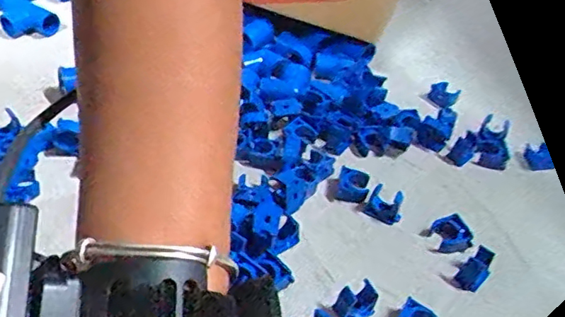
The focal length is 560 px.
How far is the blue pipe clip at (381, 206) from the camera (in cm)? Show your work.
Edge pixels: (365, 202), (400, 219)
True span ≈ 3.2 cm
Apparent span = √((400 − 365)² + (219 − 202)²) = 39 px
Depth = focal length × true span / apparent span = 560 × 3.2 / 39 = 45.9 cm
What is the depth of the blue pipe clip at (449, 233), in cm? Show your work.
Edge pixels: (436, 250), (473, 235)
True span ≈ 3.2 cm
Apparent span = √((473 − 436)² + (250 − 235)²) = 40 px
Depth = focal length × true span / apparent span = 560 × 3.2 / 40 = 44.8 cm
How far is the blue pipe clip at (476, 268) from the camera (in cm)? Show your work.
Edge pixels: (491, 250), (459, 288)
True span ≈ 3.7 cm
Apparent span = √((491 − 459)² + (288 − 250)²) = 50 px
Depth = focal length × true span / apparent span = 560 × 3.7 / 50 = 41.4 cm
